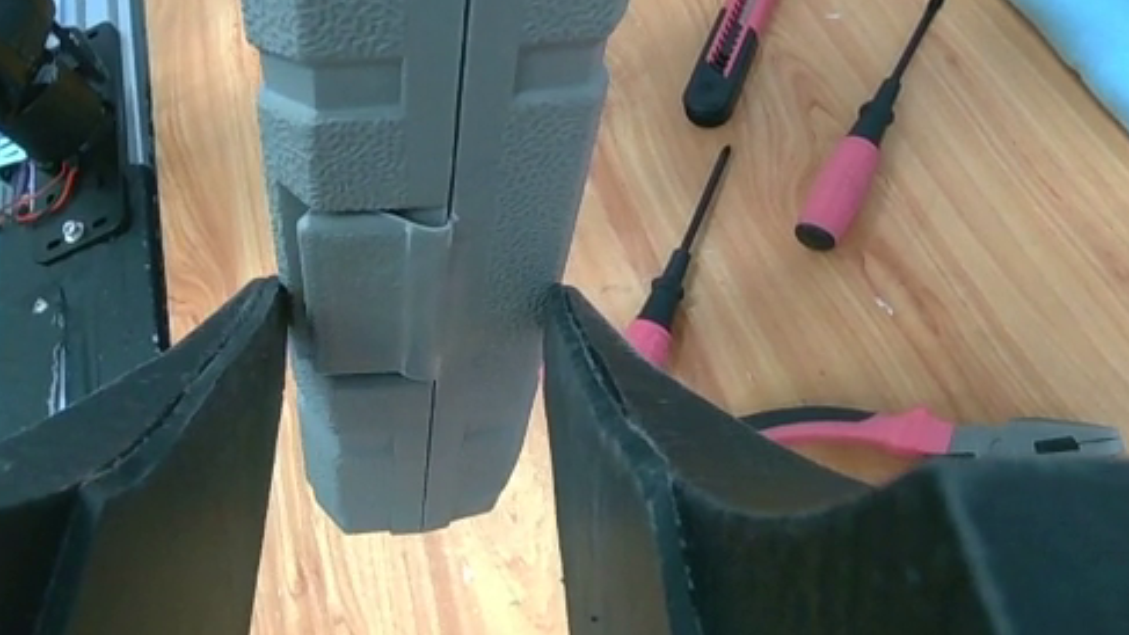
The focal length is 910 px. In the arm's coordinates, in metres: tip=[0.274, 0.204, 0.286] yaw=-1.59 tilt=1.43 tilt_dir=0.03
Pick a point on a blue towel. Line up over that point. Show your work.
Blue towel: pixel (1120, 26)
Spot straight below the gripper: (417, 307)
Gap right in the image ≈ 0.232 m
Gap up in the image ≈ 0.202 m
Image right, in the arm's axes = (cos(yaw), sin(yaw)) = (cos(-1.59), sin(-1.59)) = (-0.019, -1.000)
Image up, in the arm's axes = (-sin(yaw), cos(yaw)) = (1.000, -0.019)
Move = gap right * image right + gap up * image up = 0.232 * (-0.019, -1.000) + 0.202 * (1.000, -0.019) = (0.198, -0.236) m
New position = tip + move = (0.274, 0.204) + (0.198, -0.236) = (0.472, -0.032) m
Length of the move = sqrt(0.198^2 + (-0.236)^2) = 0.308 m
Lined up before the move (within 0.02 m)? 0.308 >= 0.02, so no
